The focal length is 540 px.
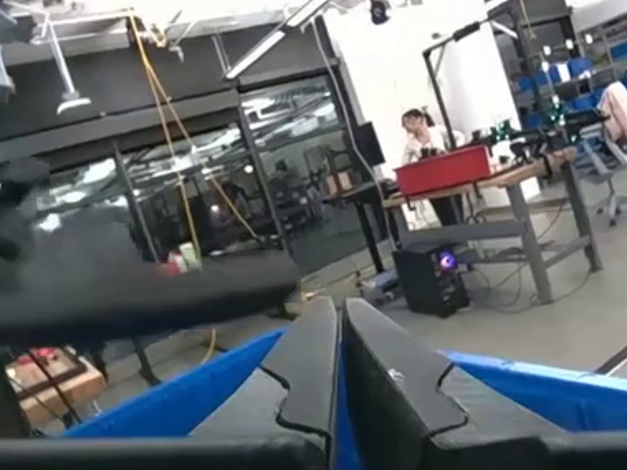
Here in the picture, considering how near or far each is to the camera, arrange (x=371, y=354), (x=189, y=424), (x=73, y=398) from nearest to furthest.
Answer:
1. (x=371, y=354)
2. (x=189, y=424)
3. (x=73, y=398)

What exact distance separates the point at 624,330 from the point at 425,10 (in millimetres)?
3702

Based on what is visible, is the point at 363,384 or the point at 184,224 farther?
the point at 184,224

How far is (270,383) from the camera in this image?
0.070 m

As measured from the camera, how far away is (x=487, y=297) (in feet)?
12.738

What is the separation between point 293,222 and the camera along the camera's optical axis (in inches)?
216.07

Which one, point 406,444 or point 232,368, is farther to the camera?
point 232,368

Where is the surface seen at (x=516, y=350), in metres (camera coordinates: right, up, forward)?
(1.116, -0.631, 3.005)

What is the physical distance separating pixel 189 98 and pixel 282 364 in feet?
17.447

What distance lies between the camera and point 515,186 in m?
3.488

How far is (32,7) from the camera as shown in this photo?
3.336 meters

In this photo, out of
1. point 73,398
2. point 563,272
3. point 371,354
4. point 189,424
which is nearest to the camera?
point 371,354

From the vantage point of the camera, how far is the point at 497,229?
3.595 m

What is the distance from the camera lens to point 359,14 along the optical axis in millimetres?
5410

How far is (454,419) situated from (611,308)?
11.524 ft

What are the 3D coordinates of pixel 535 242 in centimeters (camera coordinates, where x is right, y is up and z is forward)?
(141.0, -4.6, 347.6)

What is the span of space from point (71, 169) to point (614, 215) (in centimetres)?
468.2

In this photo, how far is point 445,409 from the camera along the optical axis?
0.211ft

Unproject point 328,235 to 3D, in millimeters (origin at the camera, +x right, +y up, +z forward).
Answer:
(148, -6, 5623)

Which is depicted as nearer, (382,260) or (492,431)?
(492,431)

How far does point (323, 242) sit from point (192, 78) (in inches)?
81.77

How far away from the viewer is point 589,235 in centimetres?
374.2

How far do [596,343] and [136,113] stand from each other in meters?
4.071
